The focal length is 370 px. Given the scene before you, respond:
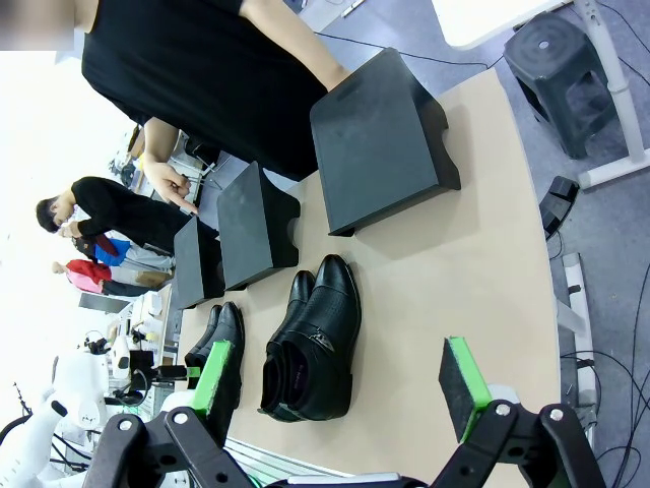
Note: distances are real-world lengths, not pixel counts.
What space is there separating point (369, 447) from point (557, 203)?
3.715 ft

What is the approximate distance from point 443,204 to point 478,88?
0.661 ft

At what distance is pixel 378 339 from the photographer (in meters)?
0.541

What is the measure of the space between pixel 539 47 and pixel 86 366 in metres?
1.479

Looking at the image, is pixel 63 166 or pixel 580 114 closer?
pixel 580 114

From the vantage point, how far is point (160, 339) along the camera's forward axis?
6.747 ft

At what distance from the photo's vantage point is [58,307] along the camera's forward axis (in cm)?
362.1

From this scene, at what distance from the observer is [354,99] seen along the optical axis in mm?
570

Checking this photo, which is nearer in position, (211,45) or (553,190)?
(211,45)

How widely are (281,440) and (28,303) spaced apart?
4.354 metres

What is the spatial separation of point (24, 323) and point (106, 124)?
321.6 centimetres

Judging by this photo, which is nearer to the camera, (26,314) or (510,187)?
(510,187)

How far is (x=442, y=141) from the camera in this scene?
1.647ft

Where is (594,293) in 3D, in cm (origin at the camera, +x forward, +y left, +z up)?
(99.8, -90.1, -13.8)

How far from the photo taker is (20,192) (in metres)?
3.505

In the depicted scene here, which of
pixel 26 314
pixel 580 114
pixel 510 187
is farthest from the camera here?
pixel 26 314

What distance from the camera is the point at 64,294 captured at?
147.03 inches

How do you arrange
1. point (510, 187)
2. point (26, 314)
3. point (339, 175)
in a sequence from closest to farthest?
point (510, 187)
point (339, 175)
point (26, 314)

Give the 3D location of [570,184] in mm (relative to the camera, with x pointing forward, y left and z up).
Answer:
(1119, -889, 245)

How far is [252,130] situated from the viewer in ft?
2.586

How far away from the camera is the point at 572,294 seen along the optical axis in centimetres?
104.1

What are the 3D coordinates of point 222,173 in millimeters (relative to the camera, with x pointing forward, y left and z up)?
(4327, 1260, 963)

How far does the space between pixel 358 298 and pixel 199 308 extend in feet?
2.453
